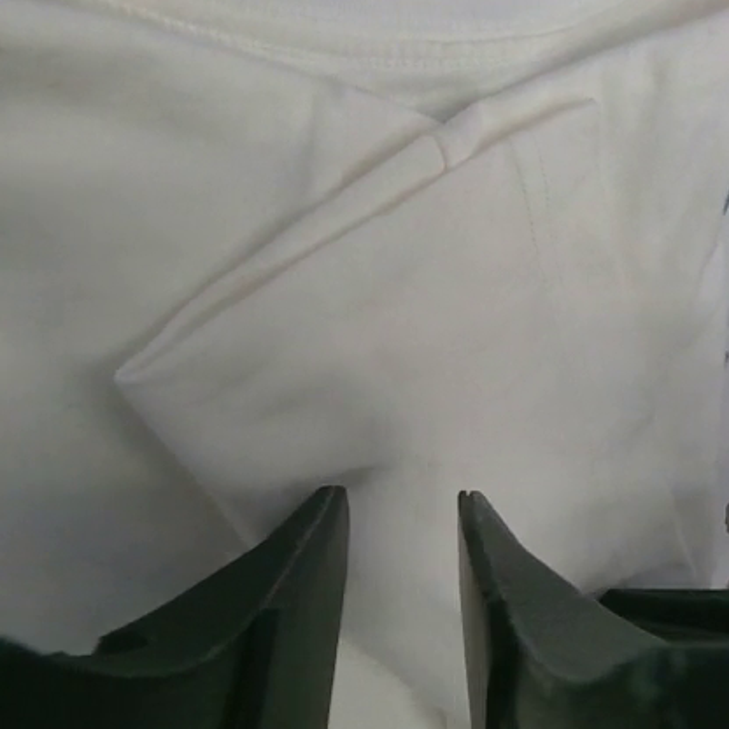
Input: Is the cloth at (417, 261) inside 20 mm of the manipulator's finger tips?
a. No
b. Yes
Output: a.
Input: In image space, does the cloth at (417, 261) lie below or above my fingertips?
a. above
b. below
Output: a.
